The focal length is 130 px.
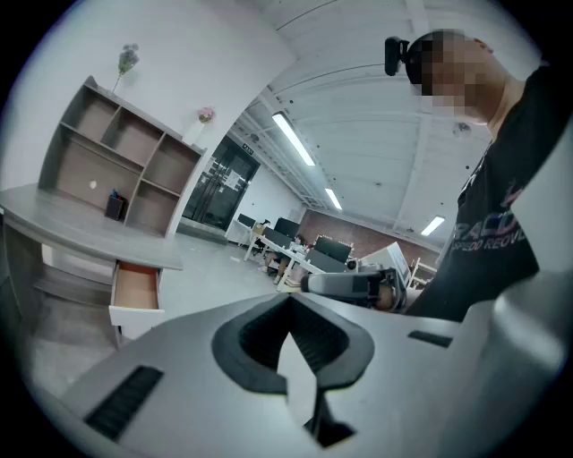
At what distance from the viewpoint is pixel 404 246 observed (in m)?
2.425

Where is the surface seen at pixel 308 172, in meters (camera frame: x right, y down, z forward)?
(0.387, -1.023, 2.301)

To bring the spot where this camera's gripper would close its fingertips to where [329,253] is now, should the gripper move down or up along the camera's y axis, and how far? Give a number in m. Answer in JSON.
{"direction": "down", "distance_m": 0.204}

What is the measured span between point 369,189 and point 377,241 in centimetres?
148.0

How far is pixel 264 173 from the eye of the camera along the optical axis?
2.721m

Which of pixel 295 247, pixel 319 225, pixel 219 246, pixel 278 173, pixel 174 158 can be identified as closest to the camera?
pixel 174 158

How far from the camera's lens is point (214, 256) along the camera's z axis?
1696 millimetres

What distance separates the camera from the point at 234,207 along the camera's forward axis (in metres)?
2.535

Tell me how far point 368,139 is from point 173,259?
1.710 meters

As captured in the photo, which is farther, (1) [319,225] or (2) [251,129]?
(1) [319,225]

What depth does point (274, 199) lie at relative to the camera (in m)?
3.108

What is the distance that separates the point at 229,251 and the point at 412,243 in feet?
12.233

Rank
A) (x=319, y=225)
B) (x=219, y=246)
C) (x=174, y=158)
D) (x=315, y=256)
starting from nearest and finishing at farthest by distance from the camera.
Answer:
(x=174, y=158) → (x=315, y=256) → (x=219, y=246) → (x=319, y=225)

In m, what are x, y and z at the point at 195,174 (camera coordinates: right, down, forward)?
(-0.412, -0.246, 0.521)

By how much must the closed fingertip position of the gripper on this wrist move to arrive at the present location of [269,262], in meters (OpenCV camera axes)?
(-0.276, 0.454, 1.895)

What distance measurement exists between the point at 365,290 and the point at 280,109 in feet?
5.596

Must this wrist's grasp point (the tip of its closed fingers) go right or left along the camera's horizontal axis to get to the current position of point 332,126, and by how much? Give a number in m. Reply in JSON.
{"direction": "right", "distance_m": 0.466}

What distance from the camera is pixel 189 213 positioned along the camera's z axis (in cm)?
195.1

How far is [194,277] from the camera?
1.031 metres

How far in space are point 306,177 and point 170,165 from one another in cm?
238.1

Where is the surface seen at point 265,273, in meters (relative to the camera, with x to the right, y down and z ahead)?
(-0.321, 0.667, 1.969)

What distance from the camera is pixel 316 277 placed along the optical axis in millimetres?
101

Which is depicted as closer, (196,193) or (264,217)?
(196,193)

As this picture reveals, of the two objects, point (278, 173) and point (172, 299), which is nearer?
point (172, 299)

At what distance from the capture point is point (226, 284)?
47.46 inches

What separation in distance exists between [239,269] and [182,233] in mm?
1101

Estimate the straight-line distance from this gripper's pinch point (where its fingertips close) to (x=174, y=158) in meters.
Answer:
0.644
